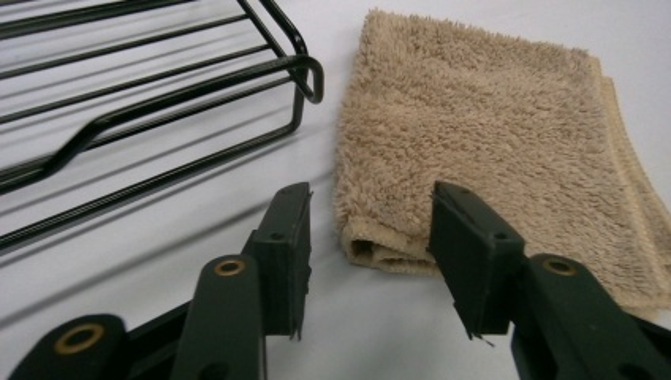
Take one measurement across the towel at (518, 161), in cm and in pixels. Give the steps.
True span: about 13.1 cm
Edges: (338, 133), (647, 182)
Span in the image = sqrt((647 - 338)^2 + (182 - 133)^2) = 313 px
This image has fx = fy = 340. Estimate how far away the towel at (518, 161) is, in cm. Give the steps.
Depth = focal length * true span / span in the image = 340 * 13.1 / 313 = 14.2 cm
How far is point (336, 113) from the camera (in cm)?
15.8
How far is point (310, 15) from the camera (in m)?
0.190
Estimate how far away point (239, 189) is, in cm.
13.2
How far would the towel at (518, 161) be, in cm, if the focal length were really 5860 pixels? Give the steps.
Depth = focal length * true span / span in the image = 5860 * 13.1 / 313 = 245.3 cm
